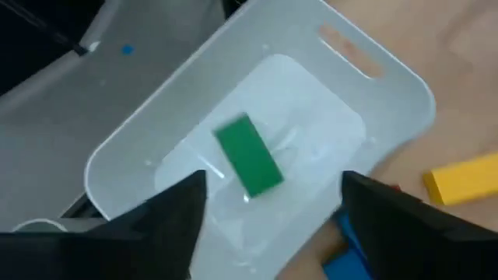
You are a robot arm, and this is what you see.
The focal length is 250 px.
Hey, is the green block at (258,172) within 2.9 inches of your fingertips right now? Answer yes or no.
no

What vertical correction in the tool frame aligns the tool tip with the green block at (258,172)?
1.5 inches down

